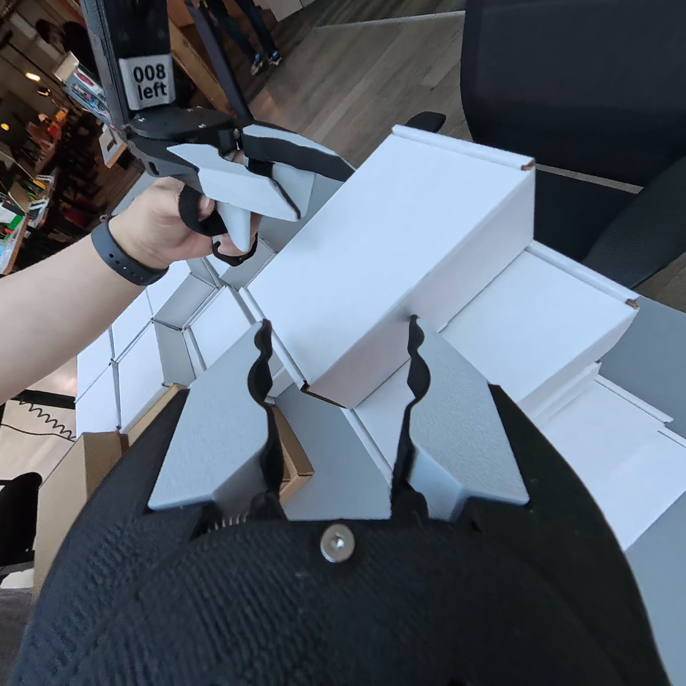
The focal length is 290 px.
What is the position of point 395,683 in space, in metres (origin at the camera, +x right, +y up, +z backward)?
(0.007, -0.044, -0.037)

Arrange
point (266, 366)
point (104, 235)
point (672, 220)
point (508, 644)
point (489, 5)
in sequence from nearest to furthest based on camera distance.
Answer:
point (508, 644) → point (266, 366) → point (104, 235) → point (672, 220) → point (489, 5)

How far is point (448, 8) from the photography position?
6.924ft

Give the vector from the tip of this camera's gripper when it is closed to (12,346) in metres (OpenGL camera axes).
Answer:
(-0.309, -0.017, -0.117)

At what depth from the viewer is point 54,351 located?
29.2 centimetres

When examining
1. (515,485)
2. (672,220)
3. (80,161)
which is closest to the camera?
(515,485)

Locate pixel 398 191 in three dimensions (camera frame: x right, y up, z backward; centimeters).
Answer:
(3.2, 8.8, -16.8)

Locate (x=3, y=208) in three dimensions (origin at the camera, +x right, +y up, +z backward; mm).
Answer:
(-3883, 1544, -3295)

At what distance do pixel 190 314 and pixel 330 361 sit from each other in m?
0.489

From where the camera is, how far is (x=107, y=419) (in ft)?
1.511

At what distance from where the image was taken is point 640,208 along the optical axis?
1.315ft

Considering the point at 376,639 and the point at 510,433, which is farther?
the point at 510,433

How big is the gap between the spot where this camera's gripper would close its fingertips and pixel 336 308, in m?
0.007

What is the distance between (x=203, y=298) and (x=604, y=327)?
560 mm

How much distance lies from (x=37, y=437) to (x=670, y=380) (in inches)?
150.97

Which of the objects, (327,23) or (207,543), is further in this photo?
(327,23)

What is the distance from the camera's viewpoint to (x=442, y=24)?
2.074 metres

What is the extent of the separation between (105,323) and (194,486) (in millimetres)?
335

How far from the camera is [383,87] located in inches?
84.39

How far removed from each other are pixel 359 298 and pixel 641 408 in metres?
0.271

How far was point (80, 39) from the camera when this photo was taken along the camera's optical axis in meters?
3.383

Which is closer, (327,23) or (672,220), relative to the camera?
(672,220)

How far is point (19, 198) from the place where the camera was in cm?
333.1

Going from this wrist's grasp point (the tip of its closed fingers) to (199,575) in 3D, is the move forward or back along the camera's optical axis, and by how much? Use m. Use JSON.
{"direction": "back", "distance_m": 0.107}

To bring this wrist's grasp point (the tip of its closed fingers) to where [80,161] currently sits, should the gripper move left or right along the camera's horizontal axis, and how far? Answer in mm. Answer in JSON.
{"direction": "left", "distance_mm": 4557}

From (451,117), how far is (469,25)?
4.388ft

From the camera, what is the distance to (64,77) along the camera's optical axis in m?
2.300
